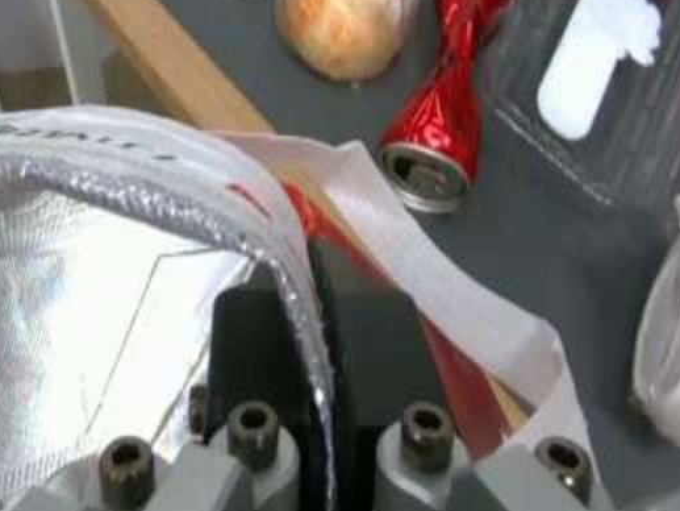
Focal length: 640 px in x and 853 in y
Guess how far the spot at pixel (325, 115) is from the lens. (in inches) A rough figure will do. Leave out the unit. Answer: 16
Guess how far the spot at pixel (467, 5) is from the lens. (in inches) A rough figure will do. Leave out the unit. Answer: 15
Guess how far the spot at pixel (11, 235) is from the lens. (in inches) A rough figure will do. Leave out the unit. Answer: 6
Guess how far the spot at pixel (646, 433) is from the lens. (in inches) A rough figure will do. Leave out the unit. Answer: 13
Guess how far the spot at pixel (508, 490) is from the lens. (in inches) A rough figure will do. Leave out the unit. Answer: 3
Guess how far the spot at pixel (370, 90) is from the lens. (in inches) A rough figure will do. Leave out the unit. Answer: 17
